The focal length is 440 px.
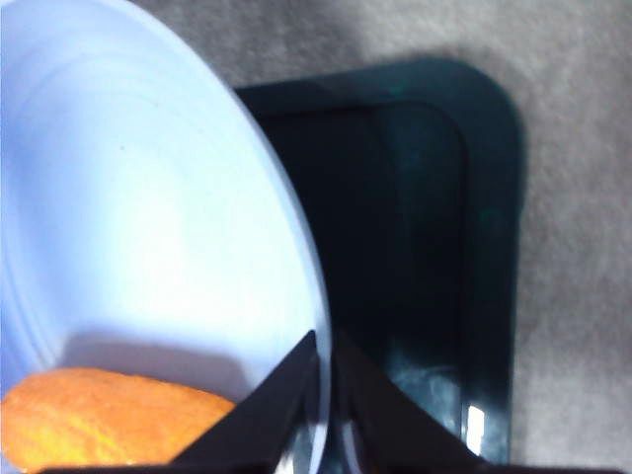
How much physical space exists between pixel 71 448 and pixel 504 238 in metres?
0.142

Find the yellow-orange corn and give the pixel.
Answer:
(100, 416)

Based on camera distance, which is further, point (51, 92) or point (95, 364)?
point (95, 364)

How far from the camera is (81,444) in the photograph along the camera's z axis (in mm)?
137

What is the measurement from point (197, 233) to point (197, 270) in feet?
0.041

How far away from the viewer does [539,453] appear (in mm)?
115

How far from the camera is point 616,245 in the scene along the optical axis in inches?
4.03

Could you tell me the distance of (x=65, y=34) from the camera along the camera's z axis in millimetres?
132

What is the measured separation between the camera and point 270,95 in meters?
0.142

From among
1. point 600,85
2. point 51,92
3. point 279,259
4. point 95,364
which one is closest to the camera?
point 600,85

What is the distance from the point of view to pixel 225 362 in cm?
14.6

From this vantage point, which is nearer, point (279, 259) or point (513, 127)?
point (513, 127)

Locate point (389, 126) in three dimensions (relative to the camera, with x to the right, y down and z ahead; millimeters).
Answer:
(18, -30, 123)

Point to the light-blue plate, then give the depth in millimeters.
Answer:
(149, 197), 149 millimeters

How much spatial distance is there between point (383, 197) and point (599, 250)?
2.14 inches

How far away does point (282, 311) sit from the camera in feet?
0.423

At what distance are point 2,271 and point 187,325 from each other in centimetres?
10.7

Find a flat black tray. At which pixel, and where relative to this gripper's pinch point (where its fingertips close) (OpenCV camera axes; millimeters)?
[415, 248], offset (24, -26, 0)

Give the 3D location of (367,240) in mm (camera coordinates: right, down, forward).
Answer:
(13, 1, 131)

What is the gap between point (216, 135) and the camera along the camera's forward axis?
0.126 meters
